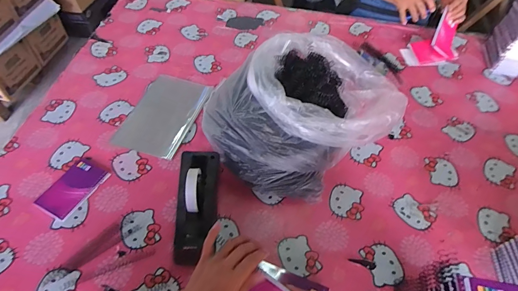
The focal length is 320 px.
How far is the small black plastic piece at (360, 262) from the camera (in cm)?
60.8
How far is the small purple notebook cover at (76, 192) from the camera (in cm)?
67.2
